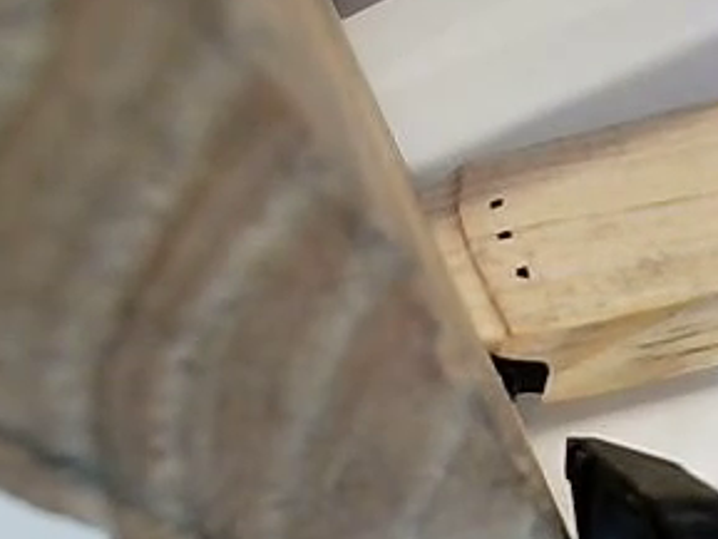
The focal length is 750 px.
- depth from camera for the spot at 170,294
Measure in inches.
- 2.3 inches
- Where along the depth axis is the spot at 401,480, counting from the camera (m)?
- 0.066 meters
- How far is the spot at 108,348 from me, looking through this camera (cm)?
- 5.8 centimeters
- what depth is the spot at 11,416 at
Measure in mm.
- 59 millimeters
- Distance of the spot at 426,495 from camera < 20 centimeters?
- yes
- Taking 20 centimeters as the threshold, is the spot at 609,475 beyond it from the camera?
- no
